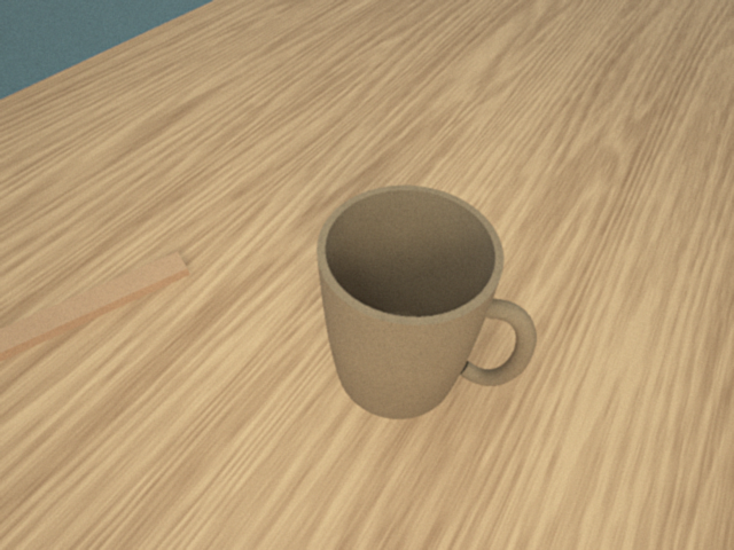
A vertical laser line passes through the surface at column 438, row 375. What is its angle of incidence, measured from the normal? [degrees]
Roughly 88 degrees
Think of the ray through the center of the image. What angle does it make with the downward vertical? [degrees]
Roughly 39 degrees
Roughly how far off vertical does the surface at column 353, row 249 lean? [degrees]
Roughly 1 degree
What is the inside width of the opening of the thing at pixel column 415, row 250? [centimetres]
Roughly 8cm
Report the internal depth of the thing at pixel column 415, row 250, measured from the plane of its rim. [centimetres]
Roughly 11cm
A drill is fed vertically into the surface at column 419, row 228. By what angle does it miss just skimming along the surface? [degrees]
Roughly 0 degrees
